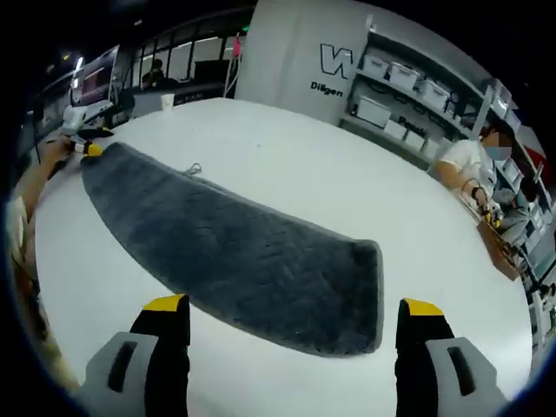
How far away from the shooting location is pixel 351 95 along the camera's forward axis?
1.97 metres

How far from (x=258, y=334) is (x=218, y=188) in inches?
9.40

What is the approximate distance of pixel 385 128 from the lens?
1.70m

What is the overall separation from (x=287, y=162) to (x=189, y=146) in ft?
0.85

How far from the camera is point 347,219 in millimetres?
315

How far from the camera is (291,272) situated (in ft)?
0.69

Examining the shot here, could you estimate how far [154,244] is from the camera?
0.19 metres

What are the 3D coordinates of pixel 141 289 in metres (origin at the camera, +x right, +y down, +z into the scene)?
(-0.166, 0.084, 0.147)

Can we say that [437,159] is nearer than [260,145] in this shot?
No

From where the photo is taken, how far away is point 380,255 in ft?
0.72

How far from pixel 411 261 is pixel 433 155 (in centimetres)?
220.5

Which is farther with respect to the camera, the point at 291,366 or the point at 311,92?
the point at 311,92

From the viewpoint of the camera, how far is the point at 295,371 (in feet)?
0.43

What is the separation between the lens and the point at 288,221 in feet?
0.91

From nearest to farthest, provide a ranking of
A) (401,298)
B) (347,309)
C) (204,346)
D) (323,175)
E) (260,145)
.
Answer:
(204,346), (347,309), (401,298), (323,175), (260,145)

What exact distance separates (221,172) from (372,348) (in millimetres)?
375

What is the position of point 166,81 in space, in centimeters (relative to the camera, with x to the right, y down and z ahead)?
(-177.5, -198.3, 169.3)

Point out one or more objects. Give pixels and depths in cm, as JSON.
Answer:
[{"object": "whole towel", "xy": [234, 252], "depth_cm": 21.4}, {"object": "small loop tag", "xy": [193, 169], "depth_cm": 32.6}]
